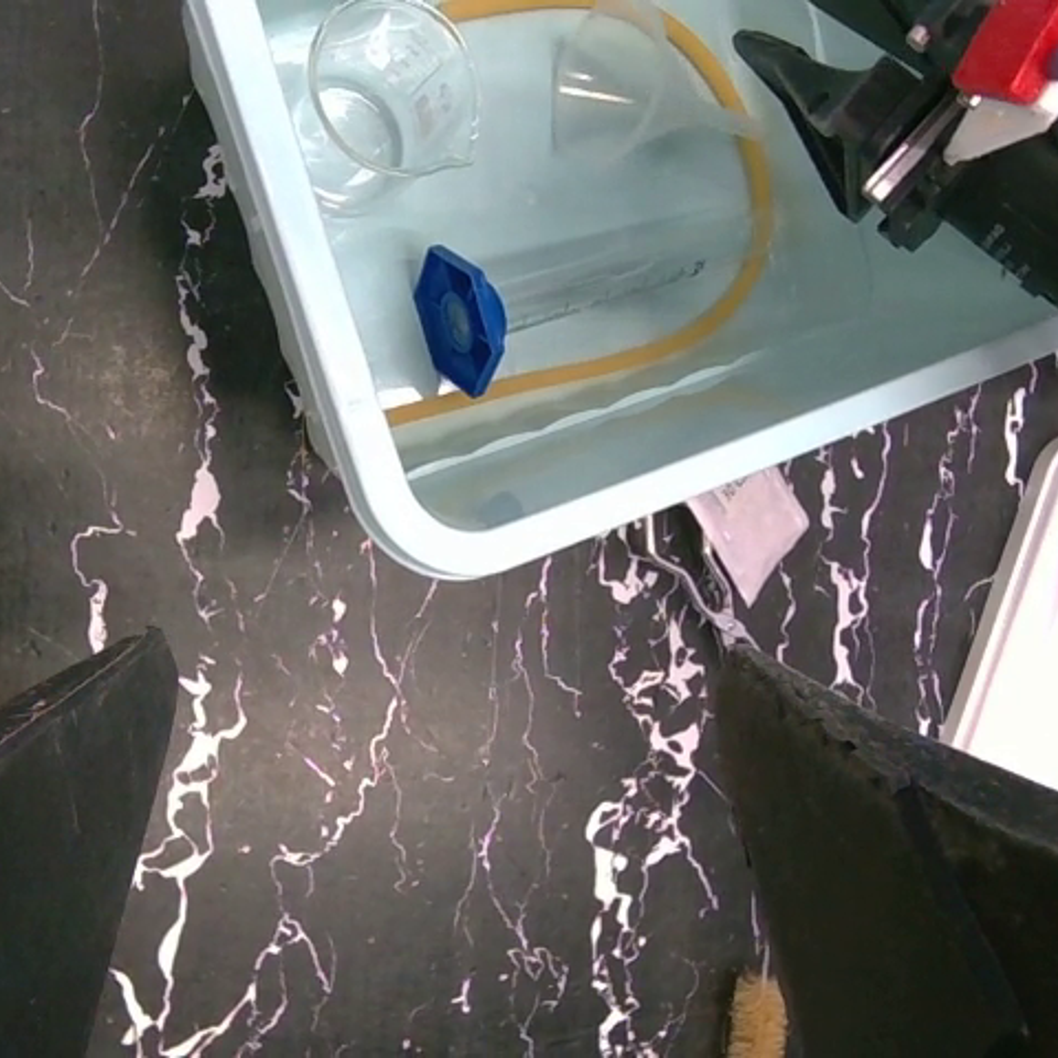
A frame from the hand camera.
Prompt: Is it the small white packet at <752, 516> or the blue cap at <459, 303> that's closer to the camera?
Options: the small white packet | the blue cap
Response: the blue cap

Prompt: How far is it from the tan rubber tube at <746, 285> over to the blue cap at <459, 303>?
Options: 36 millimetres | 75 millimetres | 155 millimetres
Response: 155 millimetres

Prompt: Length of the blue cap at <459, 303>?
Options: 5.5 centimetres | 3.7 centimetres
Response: 5.5 centimetres

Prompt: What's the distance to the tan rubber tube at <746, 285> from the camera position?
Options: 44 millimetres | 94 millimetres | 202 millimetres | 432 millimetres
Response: 432 millimetres

